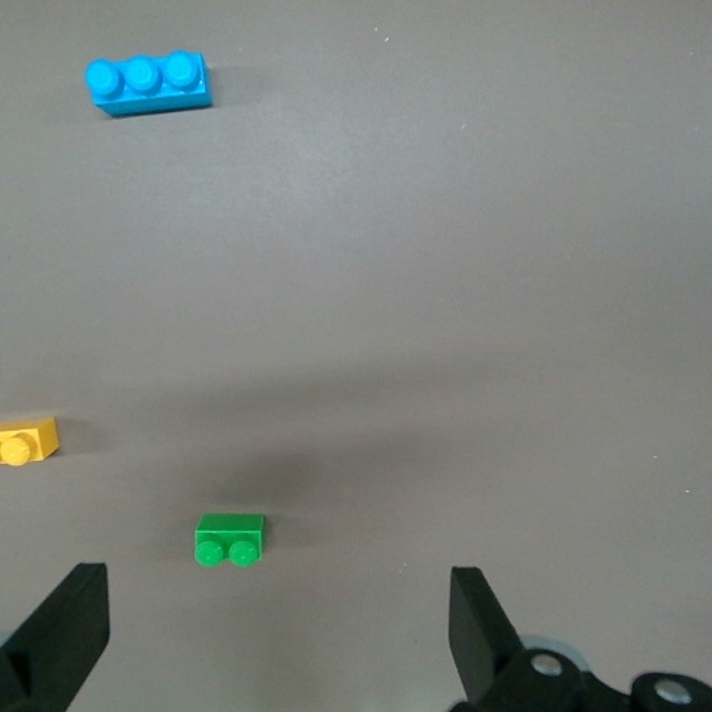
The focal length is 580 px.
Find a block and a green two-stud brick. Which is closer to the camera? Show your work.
Block: pixel (142, 84), depth ≈ 46.3 cm
Green two-stud brick: pixel (229, 536), depth ≈ 54.7 cm
Depths: 46.3 < 54.7
Answer: block
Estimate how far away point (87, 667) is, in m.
0.141
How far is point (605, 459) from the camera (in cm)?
58.6
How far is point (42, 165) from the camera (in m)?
0.519
